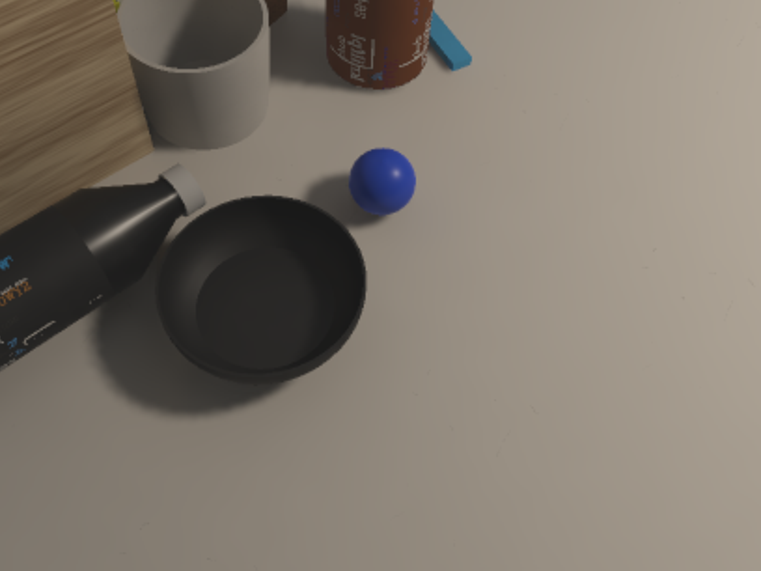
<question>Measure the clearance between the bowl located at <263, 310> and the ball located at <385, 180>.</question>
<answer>0.028 meters</answer>
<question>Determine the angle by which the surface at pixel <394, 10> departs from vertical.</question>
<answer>0°</answer>
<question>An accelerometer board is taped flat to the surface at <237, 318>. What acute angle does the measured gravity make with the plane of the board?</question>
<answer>90°</answer>
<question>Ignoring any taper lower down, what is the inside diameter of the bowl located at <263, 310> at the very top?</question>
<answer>0.114 meters</answer>
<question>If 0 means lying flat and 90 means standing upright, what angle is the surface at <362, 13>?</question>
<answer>90°</answer>
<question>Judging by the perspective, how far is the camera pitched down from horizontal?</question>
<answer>60°</answer>
